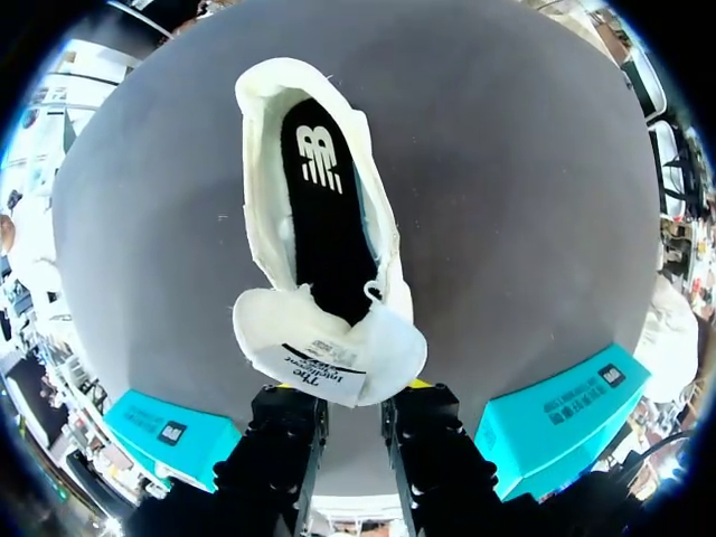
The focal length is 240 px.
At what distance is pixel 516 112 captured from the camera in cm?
17.1

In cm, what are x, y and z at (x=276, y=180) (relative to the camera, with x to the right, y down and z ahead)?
(-5.9, -6.9, 15.9)

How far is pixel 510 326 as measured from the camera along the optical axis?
23.9 cm

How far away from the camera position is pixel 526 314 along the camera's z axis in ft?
0.768

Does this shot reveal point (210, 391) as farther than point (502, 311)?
Yes

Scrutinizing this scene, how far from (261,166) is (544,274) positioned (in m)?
0.310

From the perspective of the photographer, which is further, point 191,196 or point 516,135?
point 191,196

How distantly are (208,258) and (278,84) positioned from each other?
20.2 cm

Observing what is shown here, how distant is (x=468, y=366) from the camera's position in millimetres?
255

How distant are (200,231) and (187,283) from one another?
7.2 centimetres

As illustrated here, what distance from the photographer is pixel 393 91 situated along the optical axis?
6.96 inches

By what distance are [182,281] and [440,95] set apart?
14.11 inches

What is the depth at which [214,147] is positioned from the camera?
0.195 metres

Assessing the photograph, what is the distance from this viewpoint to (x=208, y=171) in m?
0.202

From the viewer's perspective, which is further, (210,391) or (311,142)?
(210,391)

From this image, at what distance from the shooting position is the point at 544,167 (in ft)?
0.610

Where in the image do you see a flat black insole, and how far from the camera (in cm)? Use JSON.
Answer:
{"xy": [329, 212], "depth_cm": 17.4}

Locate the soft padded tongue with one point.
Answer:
(329, 348)

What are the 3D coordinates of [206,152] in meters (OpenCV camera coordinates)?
(-0.164, -0.133, 0.196)
